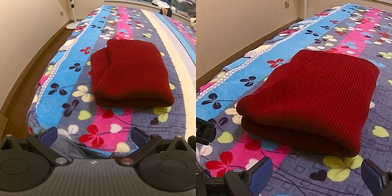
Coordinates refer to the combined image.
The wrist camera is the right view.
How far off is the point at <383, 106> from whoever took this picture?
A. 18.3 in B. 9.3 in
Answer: A.
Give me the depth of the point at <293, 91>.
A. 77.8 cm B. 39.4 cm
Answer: B.
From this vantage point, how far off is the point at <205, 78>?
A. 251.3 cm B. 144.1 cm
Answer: B.
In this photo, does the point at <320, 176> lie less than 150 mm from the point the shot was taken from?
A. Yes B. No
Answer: B.
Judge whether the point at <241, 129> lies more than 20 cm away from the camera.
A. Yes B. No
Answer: A.
